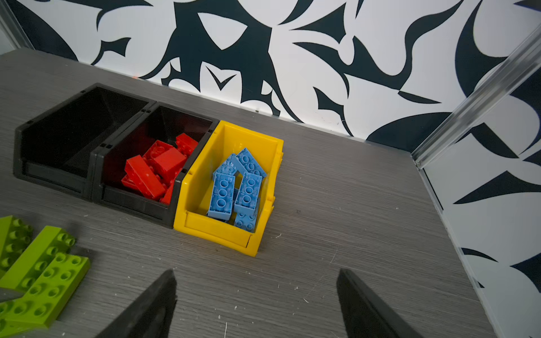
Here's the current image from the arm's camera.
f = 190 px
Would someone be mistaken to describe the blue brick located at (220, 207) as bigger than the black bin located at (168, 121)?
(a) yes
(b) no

(a)

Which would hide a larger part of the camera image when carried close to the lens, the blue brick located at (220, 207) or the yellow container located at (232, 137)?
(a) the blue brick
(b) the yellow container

(b)

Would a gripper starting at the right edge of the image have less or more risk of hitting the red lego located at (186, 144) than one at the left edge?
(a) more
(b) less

(b)

